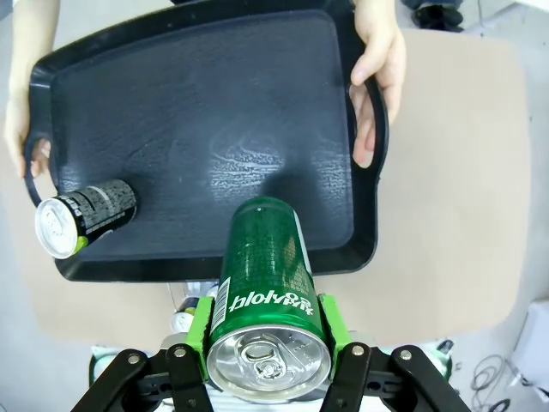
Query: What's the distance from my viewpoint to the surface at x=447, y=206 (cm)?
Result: approx. 49.9 centimeters
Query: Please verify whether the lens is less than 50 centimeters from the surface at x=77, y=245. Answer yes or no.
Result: yes
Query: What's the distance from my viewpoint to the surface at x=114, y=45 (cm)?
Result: approx. 28.5 centimeters
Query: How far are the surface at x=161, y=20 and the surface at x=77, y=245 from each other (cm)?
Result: approx. 23.3 centimeters
